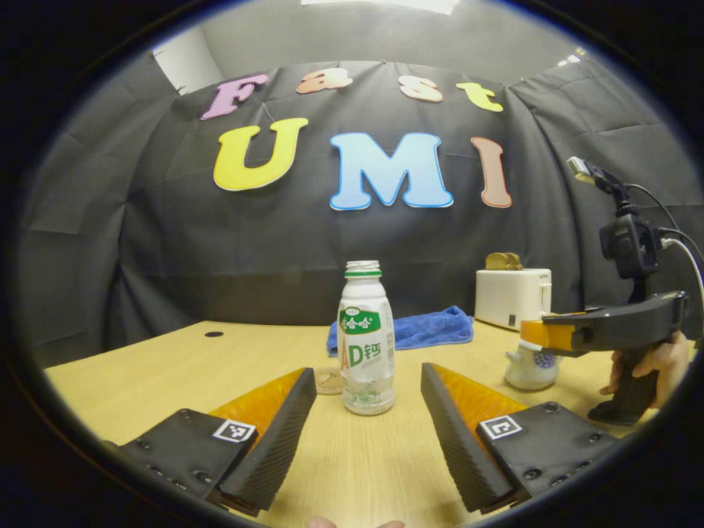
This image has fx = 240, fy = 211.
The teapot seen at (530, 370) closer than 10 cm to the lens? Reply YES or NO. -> NO.
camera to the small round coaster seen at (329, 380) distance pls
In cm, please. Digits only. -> 33.8
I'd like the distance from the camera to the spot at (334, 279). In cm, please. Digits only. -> 66.9
